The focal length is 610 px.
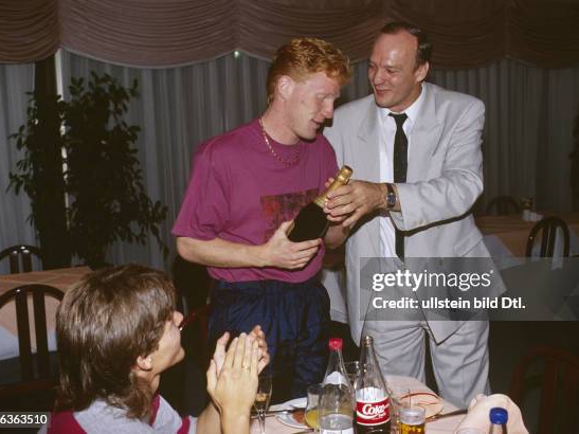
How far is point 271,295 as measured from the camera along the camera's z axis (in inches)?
79.6

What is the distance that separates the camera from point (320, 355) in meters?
2.10

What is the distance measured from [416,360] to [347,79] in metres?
1.13

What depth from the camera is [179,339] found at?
1469 mm

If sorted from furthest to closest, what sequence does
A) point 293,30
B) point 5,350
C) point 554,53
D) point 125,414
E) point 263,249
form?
point 554,53, point 293,30, point 5,350, point 263,249, point 125,414

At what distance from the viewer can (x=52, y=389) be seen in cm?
297

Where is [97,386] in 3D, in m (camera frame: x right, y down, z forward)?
(-0.41, 0.37, 1.32)

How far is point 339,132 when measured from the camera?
2372 millimetres

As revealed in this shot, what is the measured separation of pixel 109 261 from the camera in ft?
17.9

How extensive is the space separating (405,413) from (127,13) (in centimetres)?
467

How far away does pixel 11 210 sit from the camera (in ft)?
16.8

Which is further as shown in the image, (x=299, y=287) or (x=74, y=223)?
(x=74, y=223)

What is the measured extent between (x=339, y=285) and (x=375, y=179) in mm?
1730

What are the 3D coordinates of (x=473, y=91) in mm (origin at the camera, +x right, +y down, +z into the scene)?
(2191, -1492, 7188)

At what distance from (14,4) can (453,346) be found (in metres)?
4.11

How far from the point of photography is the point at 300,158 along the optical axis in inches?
83.0

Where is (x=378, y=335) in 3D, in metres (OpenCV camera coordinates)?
(0.35, 0.46, 2.37)

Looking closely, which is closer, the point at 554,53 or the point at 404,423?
the point at 404,423

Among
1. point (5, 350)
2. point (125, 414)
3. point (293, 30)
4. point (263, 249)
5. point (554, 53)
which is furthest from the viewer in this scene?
point (554, 53)

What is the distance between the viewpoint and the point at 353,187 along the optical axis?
1.92 meters

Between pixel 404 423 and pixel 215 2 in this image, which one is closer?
pixel 404 423

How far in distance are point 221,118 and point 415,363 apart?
13.1ft

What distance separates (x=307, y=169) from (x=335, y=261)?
6.21ft
